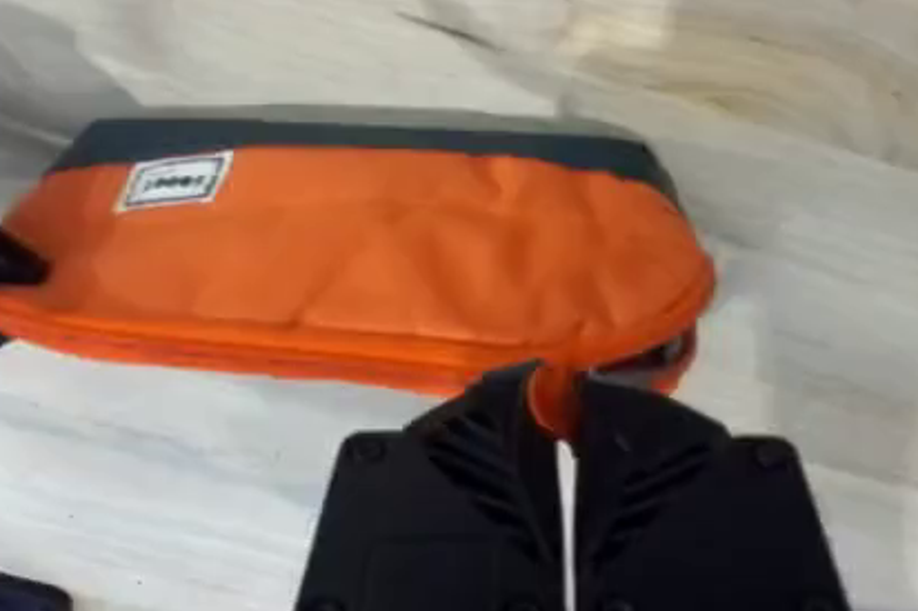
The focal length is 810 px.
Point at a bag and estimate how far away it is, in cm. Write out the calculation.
Location: (356, 258)
Opposite edges: (5, 216), (714, 275)
Apparent size = sqrt((714 - 5)^2 + (275 - 216)^2) = 711 px
Physical size ≈ 22.7 cm
Depth = focal length * physical size / apparent size = 810 * 22.7 / 711 = 25.9 cm
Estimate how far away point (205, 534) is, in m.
0.429
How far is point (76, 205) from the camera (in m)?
0.258
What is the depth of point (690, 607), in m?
0.115
